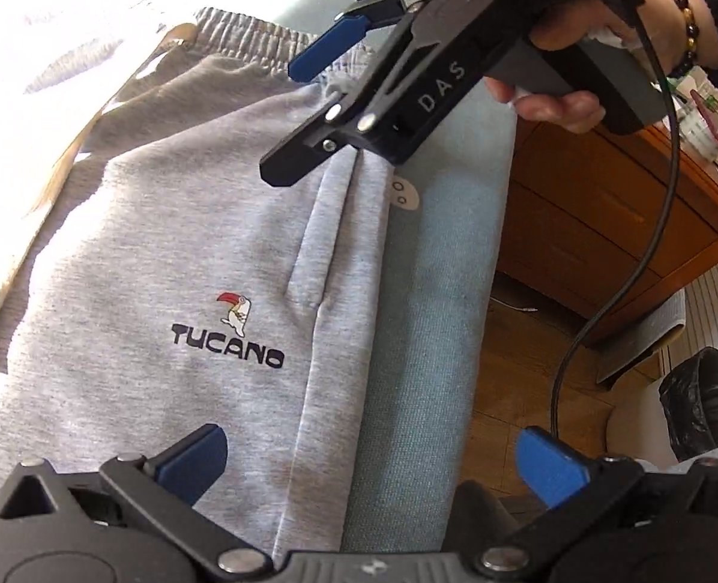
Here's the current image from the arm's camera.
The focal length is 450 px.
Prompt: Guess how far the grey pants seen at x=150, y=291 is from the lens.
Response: about 18.1 centimetres

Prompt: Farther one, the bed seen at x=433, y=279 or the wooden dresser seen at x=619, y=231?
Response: the wooden dresser

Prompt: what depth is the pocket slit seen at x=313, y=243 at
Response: about 21.4 centimetres

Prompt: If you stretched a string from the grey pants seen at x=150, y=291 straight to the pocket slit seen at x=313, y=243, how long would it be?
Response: about 7.9 centimetres

